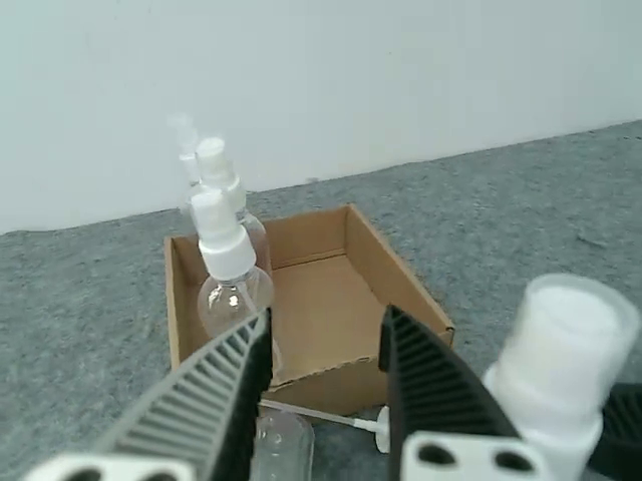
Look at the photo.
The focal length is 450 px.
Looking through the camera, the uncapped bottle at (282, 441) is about 25.9 cm away.
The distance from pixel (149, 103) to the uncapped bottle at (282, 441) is 32.3 cm.
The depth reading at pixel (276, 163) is 50.1 cm.
